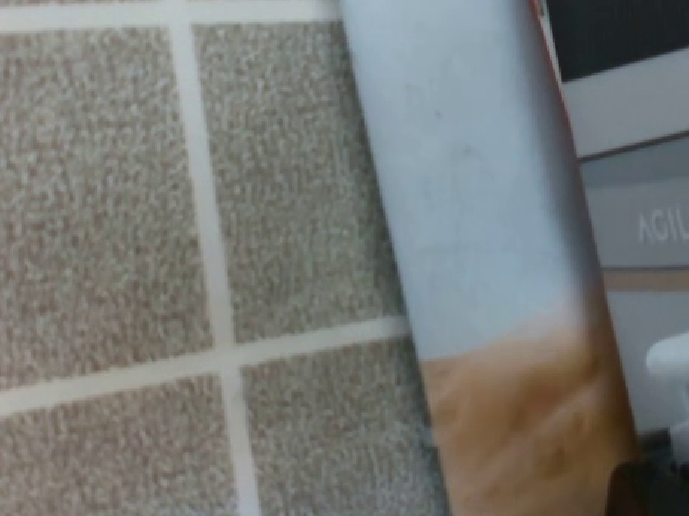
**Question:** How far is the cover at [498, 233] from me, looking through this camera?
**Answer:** 10.4 centimetres

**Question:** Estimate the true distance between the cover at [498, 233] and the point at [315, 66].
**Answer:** 2.8 centimetres

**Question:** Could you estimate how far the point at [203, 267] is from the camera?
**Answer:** 9.1 centimetres

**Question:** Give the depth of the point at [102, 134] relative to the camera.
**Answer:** 8.7 centimetres

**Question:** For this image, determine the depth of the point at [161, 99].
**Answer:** 9.0 centimetres

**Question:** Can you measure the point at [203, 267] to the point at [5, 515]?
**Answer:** 3.0 centimetres

